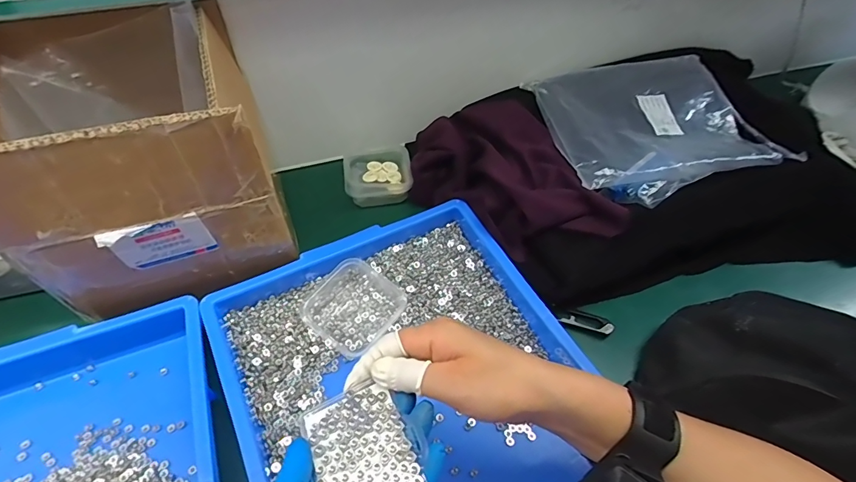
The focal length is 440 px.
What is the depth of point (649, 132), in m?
0.529
